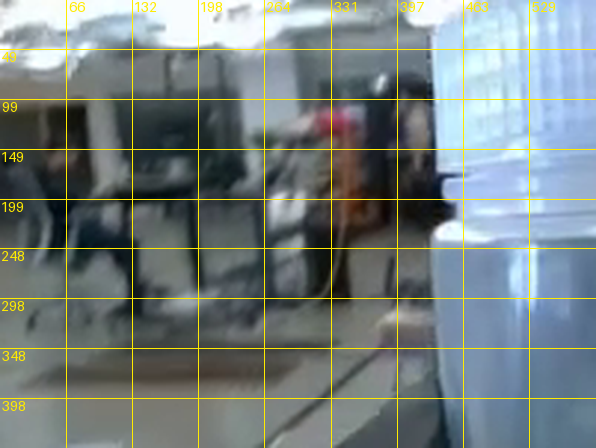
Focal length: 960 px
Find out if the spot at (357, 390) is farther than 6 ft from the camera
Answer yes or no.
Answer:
yes
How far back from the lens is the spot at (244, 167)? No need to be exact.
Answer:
about 18 ft
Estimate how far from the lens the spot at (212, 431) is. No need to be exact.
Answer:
about 13 ft
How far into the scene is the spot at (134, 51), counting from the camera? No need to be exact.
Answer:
about 18 ft
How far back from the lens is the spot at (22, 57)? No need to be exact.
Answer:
about 18 ft
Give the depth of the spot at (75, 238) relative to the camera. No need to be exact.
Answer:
about 19 ft
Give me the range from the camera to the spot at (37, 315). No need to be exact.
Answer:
about 19 ft
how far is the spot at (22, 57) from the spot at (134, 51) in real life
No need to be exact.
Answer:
about 2 ft
